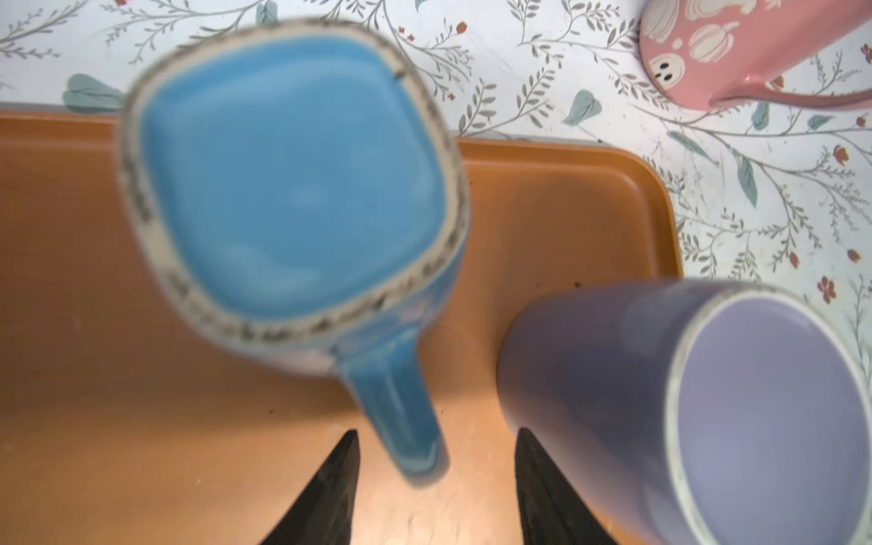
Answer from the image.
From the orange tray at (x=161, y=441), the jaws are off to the right as seen in the photo.
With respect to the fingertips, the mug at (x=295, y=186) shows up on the left side of the frame.
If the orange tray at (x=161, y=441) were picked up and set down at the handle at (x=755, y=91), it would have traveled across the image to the right.
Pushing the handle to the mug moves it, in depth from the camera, closer
